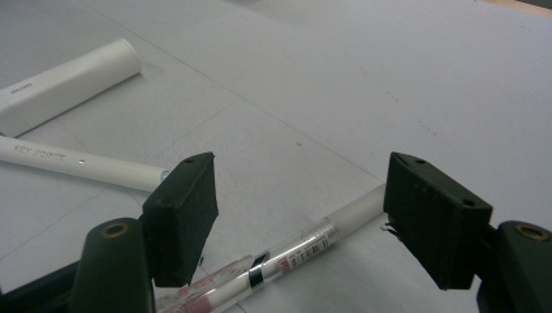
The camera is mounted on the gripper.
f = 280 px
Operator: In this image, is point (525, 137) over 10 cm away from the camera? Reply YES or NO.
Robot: YES
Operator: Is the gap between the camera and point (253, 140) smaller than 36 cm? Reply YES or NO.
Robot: YES
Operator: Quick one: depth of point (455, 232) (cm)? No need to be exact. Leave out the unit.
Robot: 7
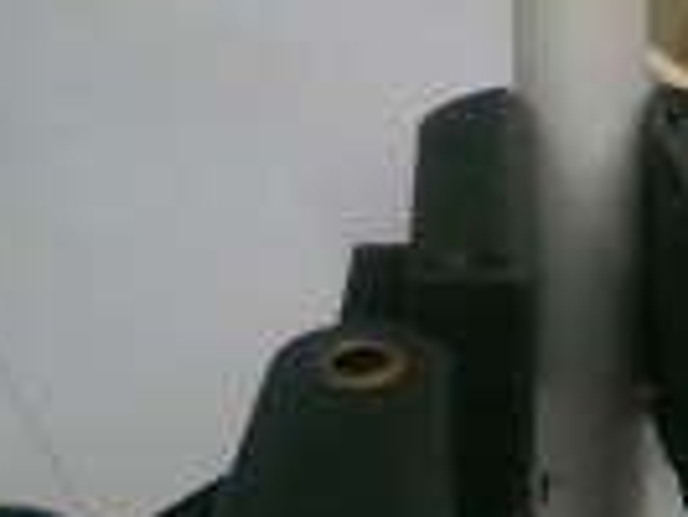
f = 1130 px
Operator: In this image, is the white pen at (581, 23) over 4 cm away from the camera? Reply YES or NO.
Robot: YES
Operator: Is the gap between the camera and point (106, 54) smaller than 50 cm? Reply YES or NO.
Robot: YES
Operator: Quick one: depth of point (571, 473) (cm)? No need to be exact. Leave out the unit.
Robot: 10
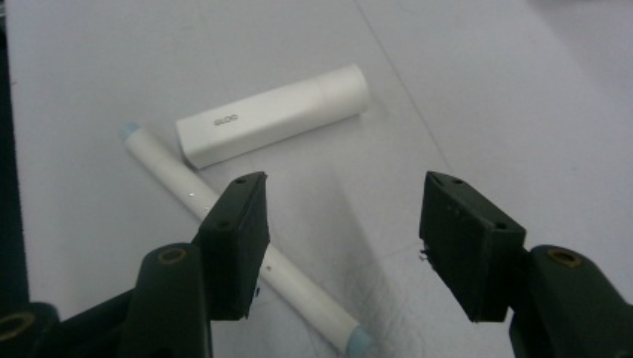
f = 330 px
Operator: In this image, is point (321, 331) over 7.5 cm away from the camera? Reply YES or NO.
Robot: YES
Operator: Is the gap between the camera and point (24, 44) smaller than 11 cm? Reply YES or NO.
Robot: NO
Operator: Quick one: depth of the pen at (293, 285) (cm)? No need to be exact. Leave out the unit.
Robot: 13
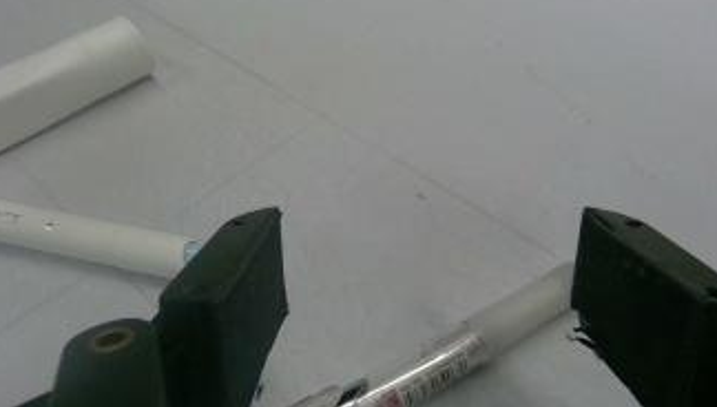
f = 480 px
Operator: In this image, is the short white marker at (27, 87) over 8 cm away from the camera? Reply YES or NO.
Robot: YES
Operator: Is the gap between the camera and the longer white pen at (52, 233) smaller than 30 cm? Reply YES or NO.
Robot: YES
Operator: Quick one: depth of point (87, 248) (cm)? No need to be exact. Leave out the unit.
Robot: 14
